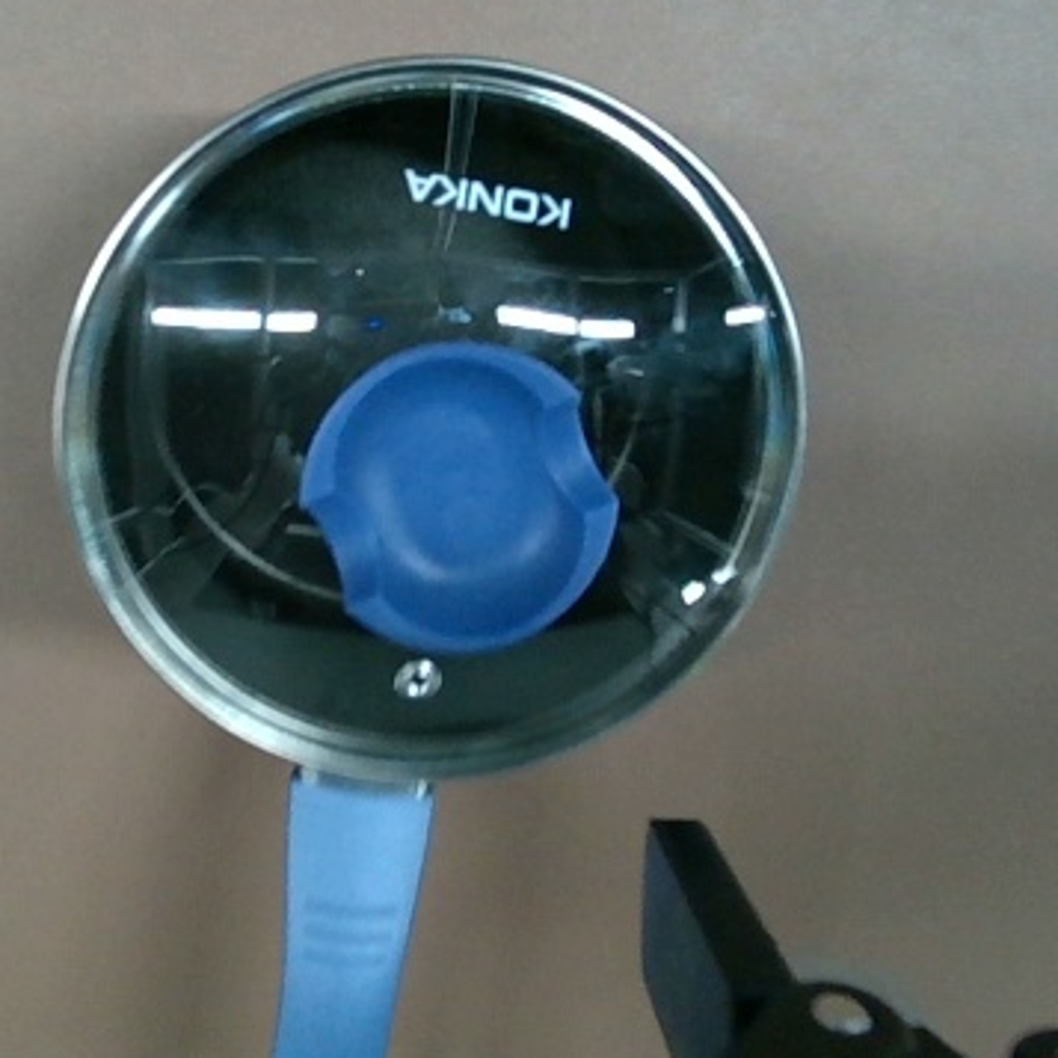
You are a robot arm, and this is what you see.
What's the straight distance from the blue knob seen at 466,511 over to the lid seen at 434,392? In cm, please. 2.4cm
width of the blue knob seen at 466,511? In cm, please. 5.2cm
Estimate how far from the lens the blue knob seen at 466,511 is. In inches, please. 8.8in
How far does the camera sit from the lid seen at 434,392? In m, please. 0.218m
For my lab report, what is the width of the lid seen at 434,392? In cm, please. 16.9cm
